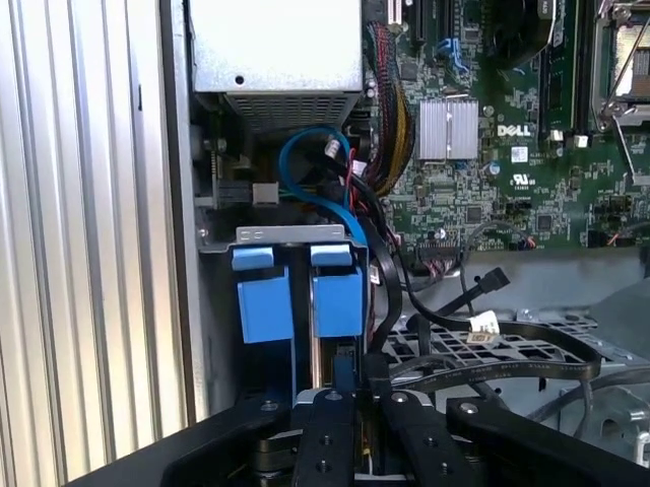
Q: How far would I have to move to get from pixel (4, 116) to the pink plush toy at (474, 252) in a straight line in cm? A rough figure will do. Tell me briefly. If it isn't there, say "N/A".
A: N/A
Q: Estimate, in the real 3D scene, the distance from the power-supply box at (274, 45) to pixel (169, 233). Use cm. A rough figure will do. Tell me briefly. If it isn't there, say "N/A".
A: I get 20 centimeters.
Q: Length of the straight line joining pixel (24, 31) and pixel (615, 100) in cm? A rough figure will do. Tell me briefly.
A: Just about 44 centimeters.
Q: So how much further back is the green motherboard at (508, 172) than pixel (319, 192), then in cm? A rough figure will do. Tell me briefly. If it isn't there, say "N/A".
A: Close to 7 centimeters.
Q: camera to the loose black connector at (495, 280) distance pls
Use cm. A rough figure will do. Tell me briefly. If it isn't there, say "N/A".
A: I'd estimate 28 centimeters.
